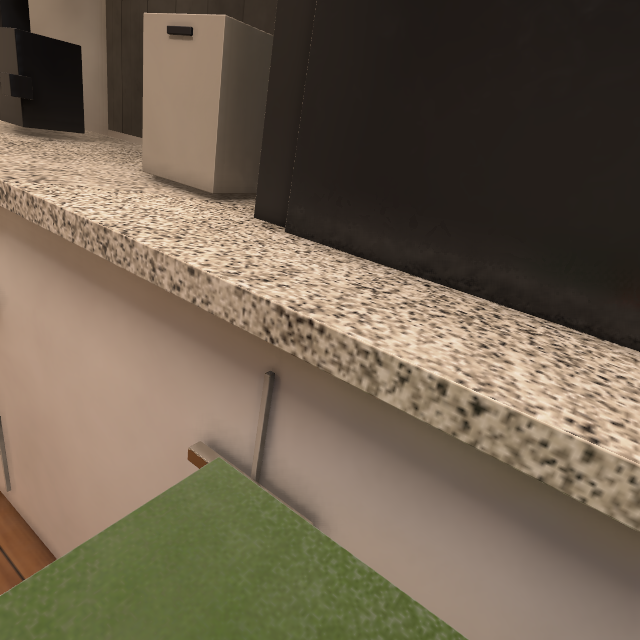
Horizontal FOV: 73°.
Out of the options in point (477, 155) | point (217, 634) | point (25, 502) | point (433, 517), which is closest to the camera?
point (217, 634)

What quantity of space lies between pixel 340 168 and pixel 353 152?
1.00 inches

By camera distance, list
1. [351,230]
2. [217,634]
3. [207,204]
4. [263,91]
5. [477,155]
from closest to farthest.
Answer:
[217,634] → [477,155] → [351,230] → [207,204] → [263,91]

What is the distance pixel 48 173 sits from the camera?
712 millimetres

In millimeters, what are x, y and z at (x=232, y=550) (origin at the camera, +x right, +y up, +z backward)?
(-57, -149, -281)

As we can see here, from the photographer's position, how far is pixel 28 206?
579 millimetres

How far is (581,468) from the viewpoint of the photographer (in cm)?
25.5

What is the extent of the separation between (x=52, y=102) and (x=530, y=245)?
1272 millimetres

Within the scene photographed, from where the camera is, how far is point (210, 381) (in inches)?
20.55

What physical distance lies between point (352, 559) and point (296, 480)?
7.53 inches

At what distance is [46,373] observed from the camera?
801 mm

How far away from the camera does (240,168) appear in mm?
771

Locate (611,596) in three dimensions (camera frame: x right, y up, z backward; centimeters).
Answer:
(20.9, -19.8, -31.1)

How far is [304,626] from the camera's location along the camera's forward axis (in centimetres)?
24.6

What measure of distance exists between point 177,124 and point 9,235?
0.350 m

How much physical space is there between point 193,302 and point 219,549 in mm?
228

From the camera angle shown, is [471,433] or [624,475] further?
[471,433]

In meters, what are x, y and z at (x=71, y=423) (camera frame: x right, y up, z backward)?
(-0.452, -0.188, -0.789)

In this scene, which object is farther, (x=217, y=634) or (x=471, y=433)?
(x=471, y=433)

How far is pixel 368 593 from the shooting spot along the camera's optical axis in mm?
270

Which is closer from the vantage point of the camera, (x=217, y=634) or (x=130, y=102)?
(x=217, y=634)

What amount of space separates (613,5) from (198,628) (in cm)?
54.2

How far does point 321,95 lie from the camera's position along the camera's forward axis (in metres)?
0.530
